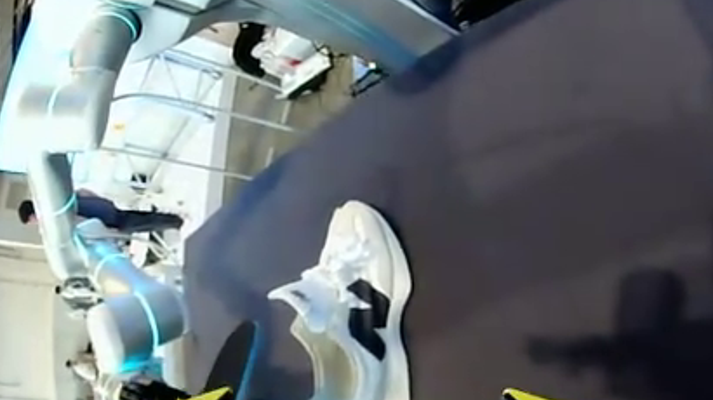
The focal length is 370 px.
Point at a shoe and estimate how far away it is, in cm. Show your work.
Pixel: (346, 300)
Endpoints: (293, 333), (409, 296)
Size in the image = sqrt((409 - 293)**2 + (333 - 296)**2) = 122 px
Real size ~ 15.0 cm
Depth = focal length * real size / size in the image = 370 * 15.0 / 122 = 45.5 cm
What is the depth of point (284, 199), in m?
0.712
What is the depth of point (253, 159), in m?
2.620
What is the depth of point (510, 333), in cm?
36.0
